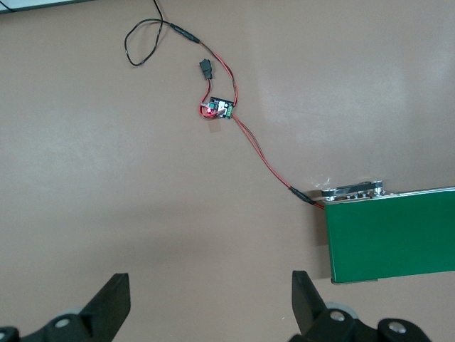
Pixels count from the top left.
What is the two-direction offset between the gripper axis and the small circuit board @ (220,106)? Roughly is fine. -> Left by 1 cm, then up by 16 cm.
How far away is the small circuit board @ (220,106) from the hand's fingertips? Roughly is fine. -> 44 cm.
